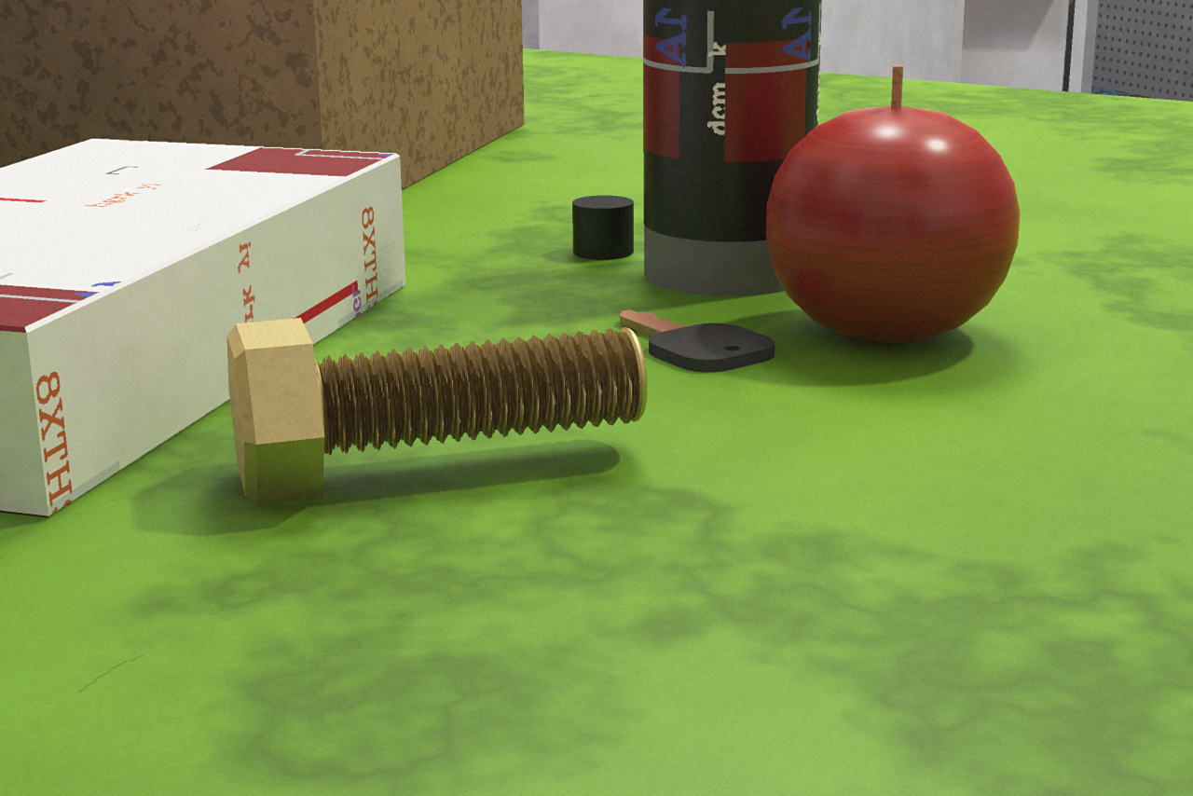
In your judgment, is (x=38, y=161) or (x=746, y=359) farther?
(x=38, y=161)

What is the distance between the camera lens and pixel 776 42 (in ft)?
1.488

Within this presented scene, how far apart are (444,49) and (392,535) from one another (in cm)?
34.8

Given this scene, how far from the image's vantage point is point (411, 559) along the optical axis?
0.310 meters

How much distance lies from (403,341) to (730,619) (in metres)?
0.173

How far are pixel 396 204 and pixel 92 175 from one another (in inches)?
3.12

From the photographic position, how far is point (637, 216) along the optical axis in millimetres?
565

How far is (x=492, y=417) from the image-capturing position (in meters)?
0.345

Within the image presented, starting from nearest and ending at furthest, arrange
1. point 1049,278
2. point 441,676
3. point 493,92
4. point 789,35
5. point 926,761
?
point 926,761, point 441,676, point 789,35, point 1049,278, point 493,92

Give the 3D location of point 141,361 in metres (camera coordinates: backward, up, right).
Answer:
(-0.356, 0.007, -0.092)

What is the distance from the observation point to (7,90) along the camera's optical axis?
1.857 ft

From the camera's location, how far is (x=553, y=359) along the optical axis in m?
0.349

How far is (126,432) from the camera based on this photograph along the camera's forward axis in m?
0.353

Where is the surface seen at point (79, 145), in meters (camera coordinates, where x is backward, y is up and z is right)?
(-0.489, 0.070, -0.144)

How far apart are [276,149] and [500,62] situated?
227mm

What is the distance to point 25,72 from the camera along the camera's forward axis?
22.13 inches

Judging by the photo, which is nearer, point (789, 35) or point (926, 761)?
point (926, 761)
